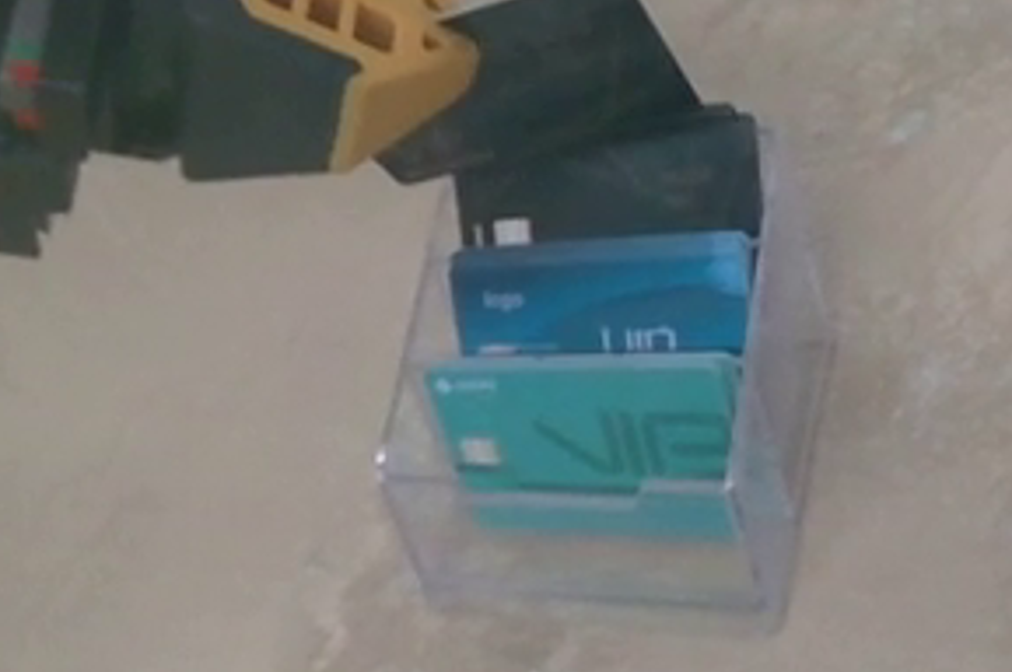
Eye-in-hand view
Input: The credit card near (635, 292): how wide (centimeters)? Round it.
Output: roughly 3cm
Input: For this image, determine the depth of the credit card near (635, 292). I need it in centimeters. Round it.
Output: The depth is 36cm.
